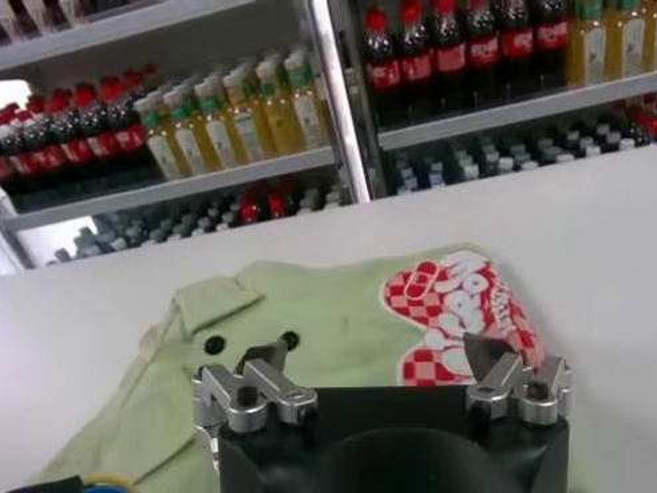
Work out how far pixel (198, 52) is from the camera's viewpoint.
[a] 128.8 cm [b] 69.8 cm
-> a
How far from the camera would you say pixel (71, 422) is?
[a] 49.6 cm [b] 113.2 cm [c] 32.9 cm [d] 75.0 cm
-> c
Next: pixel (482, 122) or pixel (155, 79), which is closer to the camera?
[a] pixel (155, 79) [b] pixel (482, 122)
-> b
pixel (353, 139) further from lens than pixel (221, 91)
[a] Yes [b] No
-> b
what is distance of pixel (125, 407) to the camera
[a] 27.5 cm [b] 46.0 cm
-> a
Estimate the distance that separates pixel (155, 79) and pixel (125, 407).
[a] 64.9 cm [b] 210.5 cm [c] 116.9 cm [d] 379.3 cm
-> c
